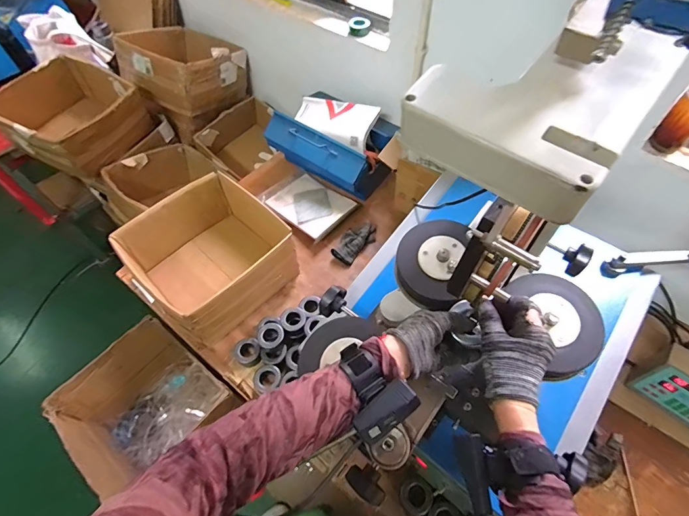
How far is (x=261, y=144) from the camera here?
5.217 feet

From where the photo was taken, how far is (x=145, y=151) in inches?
50.99

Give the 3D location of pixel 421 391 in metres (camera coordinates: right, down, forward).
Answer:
(0.119, 0.204, 0.562)

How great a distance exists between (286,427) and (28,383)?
5.511 feet

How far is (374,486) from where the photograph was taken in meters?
0.55

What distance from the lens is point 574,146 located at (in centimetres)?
17.9

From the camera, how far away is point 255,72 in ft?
4.65

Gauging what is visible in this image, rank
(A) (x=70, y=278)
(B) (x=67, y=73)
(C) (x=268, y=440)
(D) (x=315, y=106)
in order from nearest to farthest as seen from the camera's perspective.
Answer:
(C) (x=268, y=440)
(D) (x=315, y=106)
(B) (x=67, y=73)
(A) (x=70, y=278)

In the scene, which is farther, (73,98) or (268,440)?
(73,98)

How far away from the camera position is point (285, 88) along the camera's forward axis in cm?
143.1

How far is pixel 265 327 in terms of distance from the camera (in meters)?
0.87

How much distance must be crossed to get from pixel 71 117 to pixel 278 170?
807 millimetres

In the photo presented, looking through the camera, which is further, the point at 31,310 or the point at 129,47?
the point at 31,310

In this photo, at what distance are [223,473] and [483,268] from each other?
0.35 meters

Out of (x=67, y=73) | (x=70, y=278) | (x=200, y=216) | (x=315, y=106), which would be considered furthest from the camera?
(x=70, y=278)

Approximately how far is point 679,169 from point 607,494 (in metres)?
0.66

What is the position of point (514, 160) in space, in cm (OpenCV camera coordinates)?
(8.6, -4.9, 17.7)

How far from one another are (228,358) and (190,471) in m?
0.58

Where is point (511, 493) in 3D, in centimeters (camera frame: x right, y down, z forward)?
(15.4, 21.5, 33.6)

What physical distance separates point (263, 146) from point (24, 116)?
2.608 feet

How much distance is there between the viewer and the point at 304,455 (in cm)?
38.1

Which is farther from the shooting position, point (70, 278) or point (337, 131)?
point (70, 278)

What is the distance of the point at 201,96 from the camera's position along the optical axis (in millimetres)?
1277
